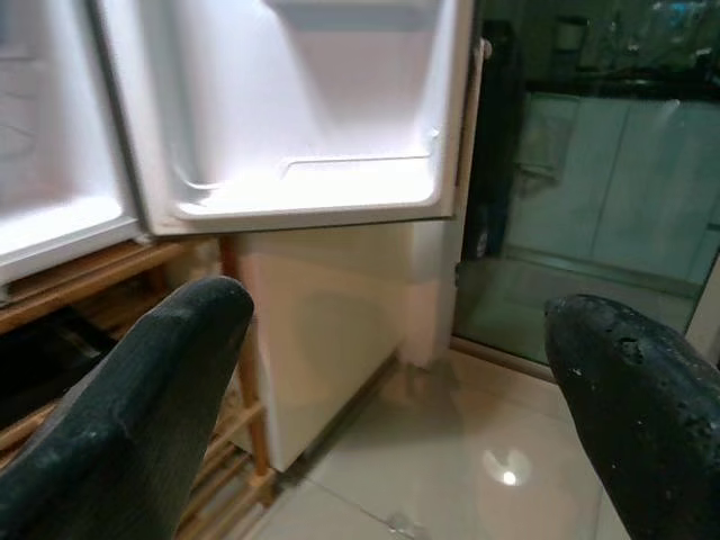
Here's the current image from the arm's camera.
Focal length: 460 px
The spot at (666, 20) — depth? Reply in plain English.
The camera's distance to the spot at (666, 20) comes out to 37.9 in.
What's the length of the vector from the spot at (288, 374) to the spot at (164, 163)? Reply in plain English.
The spot at (288, 374) and the spot at (164, 163) are 18.0 in apart.
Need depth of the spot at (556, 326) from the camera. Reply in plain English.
The camera sees the spot at (556, 326) at a depth of 3.7 in.
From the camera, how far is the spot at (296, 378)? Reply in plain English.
The spot at (296, 378) sits 33.4 in from the camera.
